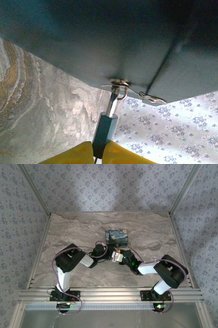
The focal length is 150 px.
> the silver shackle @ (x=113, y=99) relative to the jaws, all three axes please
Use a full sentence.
In the tool frame, the silver shackle @ (x=113, y=99) is offset from the fingertips by 10 millimeters right, 29 millimeters up and 11 millimeters forward.
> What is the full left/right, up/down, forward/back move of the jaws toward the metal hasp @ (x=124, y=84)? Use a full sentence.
Getting the fingertips onto the metal hasp @ (x=124, y=84) requires moving 16 millimeters right, 38 millimeters up and 13 millimeters forward.
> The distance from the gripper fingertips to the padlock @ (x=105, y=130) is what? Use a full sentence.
Distance from the claw tips to the padlock @ (x=105, y=130) is estimated at 15 millimeters.
